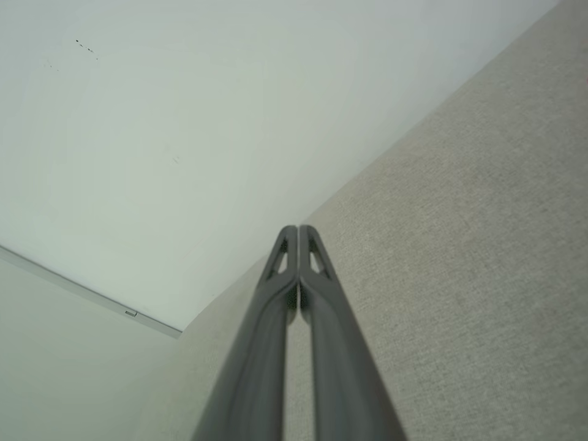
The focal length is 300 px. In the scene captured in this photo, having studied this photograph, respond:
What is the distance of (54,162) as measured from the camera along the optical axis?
0.722 meters

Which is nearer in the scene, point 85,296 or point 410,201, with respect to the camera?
point 410,201

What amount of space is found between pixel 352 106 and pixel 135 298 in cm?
94.8

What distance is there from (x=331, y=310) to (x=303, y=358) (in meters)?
0.259

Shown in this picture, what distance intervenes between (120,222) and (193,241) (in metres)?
0.208

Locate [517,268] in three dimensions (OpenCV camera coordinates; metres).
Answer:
(0.143, 0.031, 0.188)

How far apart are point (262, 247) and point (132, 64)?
508mm

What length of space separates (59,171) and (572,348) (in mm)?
964

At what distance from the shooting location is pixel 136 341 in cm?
104.0

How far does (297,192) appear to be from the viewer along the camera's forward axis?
705 mm

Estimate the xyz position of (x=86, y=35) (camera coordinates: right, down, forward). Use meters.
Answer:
(-0.398, -0.353, 0.549)

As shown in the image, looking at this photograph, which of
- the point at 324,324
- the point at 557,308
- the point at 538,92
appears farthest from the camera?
the point at 538,92

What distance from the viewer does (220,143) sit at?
25.79 inches

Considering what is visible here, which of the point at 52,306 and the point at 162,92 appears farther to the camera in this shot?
the point at 52,306

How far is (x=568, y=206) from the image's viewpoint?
0.601ft

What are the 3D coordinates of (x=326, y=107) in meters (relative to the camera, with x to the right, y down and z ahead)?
(0.063, -0.224, 0.584)

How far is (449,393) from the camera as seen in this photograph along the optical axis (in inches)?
7.11

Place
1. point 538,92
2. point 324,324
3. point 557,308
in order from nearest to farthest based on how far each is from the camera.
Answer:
point 324,324, point 557,308, point 538,92

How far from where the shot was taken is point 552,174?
0.666ft

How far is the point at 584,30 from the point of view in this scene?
0.847 feet

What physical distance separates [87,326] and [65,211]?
0.406 metres

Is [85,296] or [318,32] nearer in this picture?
[318,32]

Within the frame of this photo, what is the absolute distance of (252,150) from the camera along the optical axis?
65.6cm
